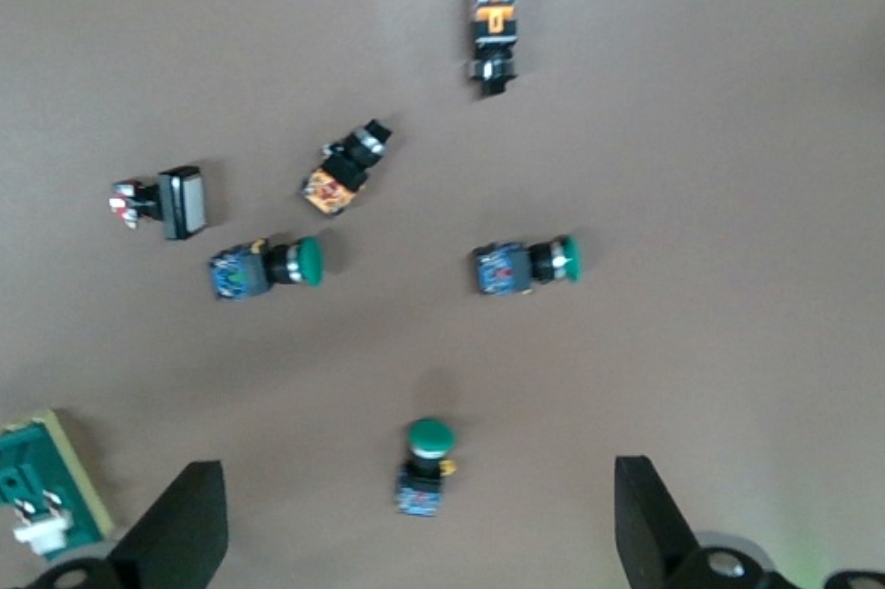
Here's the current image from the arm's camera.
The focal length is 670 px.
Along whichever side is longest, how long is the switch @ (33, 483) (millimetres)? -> 109 mm.
